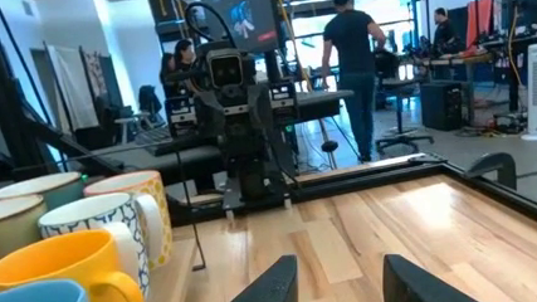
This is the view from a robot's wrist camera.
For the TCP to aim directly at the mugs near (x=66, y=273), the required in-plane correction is 17.2 centimetres to the left and 8.4 centimetres down.
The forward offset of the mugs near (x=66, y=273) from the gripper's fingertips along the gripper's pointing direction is 14.0 centimetres.
